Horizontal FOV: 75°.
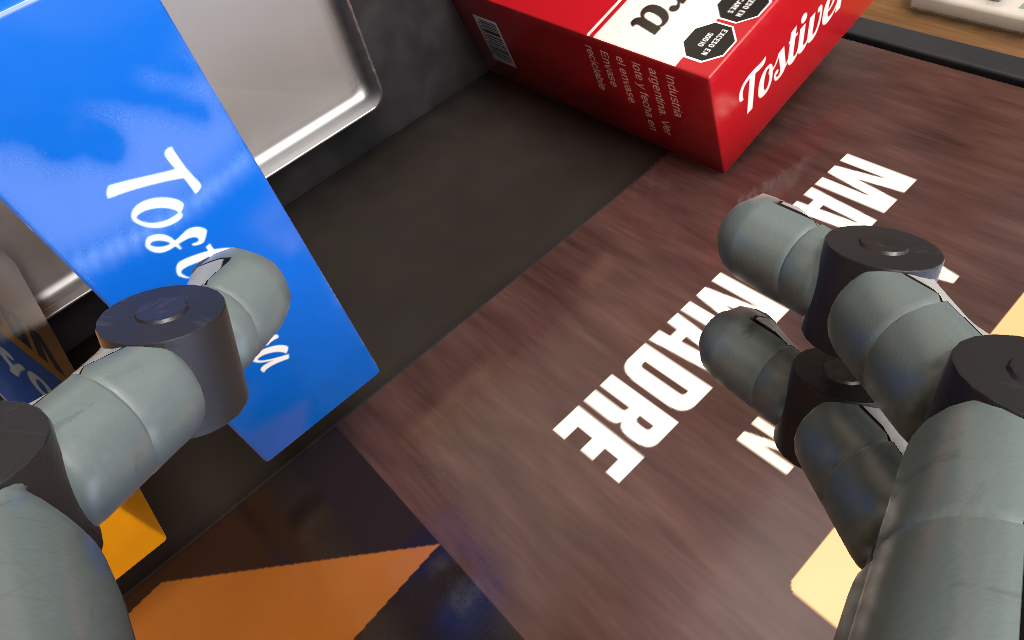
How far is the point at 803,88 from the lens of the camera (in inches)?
15.47

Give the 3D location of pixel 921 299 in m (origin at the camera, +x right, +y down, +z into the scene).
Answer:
(0.052, -0.003, 0.085)

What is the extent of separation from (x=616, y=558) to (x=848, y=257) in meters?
0.177

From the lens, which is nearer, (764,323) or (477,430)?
(764,323)

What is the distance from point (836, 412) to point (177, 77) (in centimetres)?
15.0

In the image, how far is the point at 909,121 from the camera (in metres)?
0.359

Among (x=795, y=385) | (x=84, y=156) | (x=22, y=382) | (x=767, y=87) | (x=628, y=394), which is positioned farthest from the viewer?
(x=767, y=87)

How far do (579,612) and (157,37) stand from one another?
0.212m

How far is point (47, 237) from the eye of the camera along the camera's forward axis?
0.486 feet

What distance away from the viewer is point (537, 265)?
34.3cm

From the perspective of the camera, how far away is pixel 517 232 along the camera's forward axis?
1.207ft

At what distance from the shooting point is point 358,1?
38.4 cm

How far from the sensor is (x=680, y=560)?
239 mm

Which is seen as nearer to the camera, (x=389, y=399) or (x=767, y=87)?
(x=389, y=399)

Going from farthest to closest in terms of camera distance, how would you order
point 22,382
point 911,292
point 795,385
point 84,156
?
point 22,382, point 84,156, point 795,385, point 911,292

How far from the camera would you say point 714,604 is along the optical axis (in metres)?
0.228

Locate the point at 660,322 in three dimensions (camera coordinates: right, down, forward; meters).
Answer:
(0.068, 0.001, 0.306)

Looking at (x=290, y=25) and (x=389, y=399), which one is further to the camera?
(x=290, y=25)

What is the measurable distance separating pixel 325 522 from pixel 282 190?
223 millimetres

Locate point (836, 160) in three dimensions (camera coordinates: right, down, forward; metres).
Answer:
(0.170, -0.084, 0.351)

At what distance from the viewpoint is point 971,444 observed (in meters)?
0.062

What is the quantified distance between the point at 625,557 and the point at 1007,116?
308 mm

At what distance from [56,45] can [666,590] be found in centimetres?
23.1
